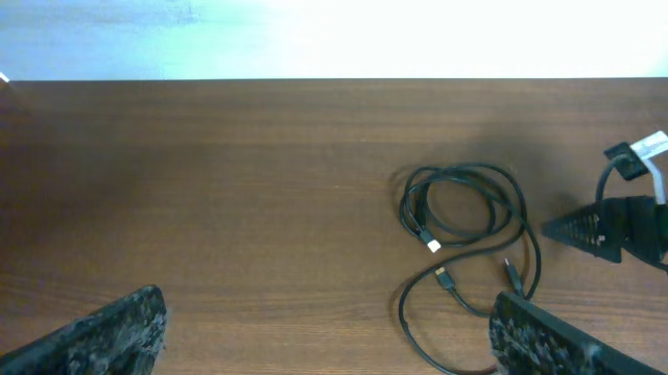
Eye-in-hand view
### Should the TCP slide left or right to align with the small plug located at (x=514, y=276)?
right

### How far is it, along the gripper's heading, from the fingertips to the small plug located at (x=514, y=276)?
around 27.3 centimeters

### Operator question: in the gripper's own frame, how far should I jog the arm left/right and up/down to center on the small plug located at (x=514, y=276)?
right 23.4 centimeters, down 22.5 centimeters

